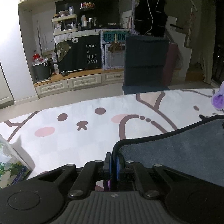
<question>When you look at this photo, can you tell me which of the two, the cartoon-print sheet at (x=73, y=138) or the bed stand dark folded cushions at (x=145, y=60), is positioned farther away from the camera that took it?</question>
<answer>The bed stand dark folded cushions.</answer>
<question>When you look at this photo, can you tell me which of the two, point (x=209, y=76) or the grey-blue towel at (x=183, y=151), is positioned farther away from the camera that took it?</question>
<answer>Point (x=209, y=76).</answer>
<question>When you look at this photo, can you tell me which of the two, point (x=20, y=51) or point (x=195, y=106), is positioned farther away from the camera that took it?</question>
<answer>Point (x=20, y=51).</answer>
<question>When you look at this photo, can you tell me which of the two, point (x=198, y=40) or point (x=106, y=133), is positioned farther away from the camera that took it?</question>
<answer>Point (x=198, y=40).</answer>
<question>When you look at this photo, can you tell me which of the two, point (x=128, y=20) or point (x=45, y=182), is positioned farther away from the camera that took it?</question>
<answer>Point (x=128, y=20).</answer>
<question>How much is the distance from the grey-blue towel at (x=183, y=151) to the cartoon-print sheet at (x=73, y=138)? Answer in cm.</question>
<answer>Around 20.4cm.</answer>
